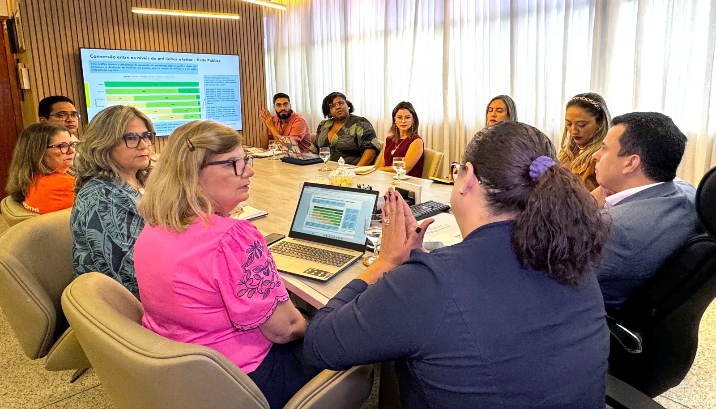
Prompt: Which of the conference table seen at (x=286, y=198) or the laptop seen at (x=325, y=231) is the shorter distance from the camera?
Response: The laptop

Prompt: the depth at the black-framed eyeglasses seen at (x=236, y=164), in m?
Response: 1.432 m

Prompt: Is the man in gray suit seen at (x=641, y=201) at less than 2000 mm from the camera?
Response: Yes

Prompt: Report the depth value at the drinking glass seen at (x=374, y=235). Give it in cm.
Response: 169.8 cm

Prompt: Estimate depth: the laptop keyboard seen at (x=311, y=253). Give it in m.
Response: 1.790 m

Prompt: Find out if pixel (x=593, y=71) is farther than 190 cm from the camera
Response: Yes

